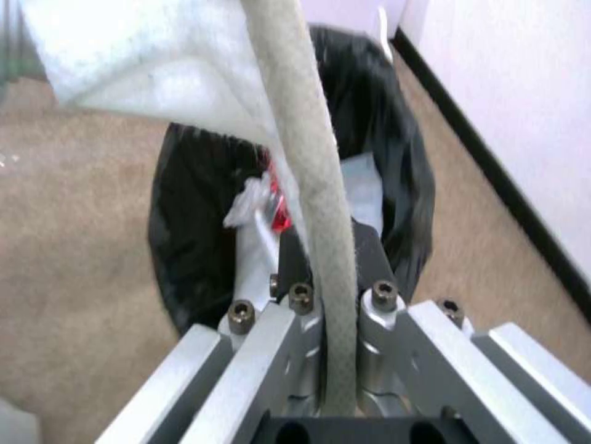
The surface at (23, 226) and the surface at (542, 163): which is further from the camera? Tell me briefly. The farther one is the surface at (542, 163).
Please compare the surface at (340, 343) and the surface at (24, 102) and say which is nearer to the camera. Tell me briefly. The surface at (340, 343), it seems.
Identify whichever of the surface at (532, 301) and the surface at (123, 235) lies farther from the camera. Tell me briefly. The more distant is the surface at (532, 301).
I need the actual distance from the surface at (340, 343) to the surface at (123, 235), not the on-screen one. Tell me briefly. Estimated: 24.7 inches.
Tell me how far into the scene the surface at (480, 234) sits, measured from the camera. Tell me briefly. Roughly 31.0 inches.
